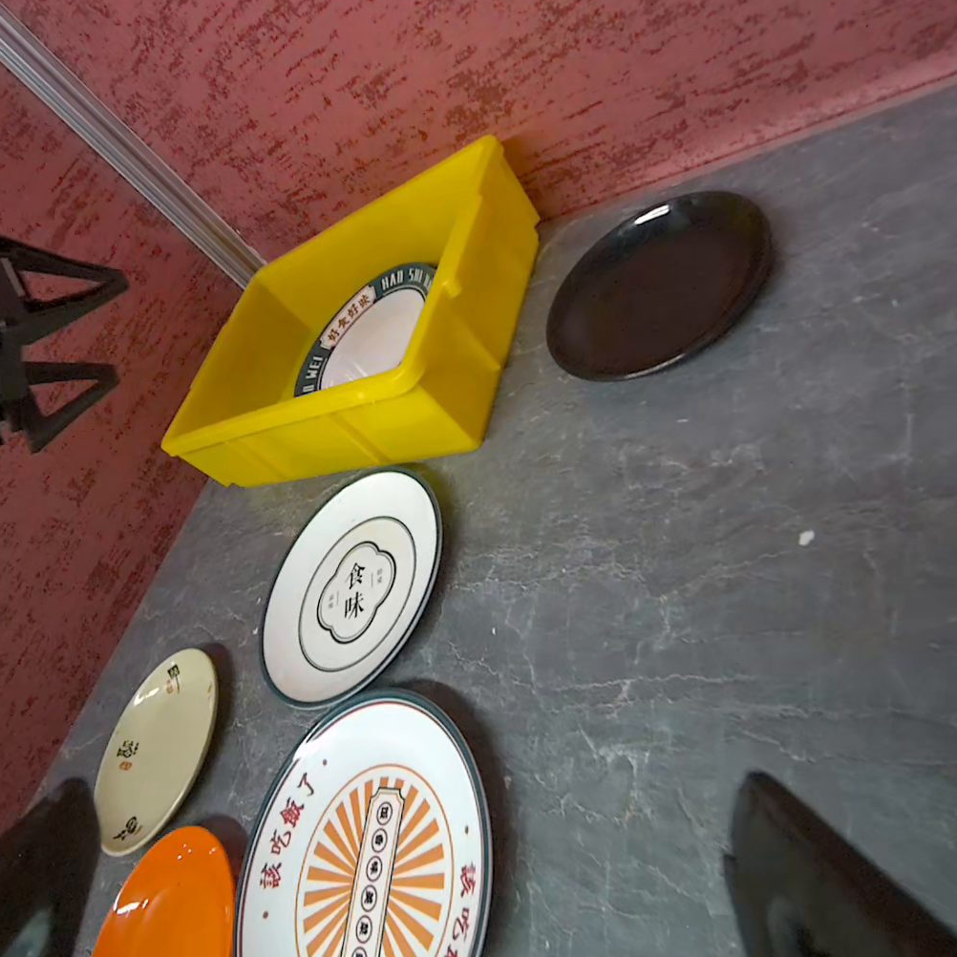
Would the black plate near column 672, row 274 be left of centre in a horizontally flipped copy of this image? Yes
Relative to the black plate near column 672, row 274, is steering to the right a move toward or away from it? Toward
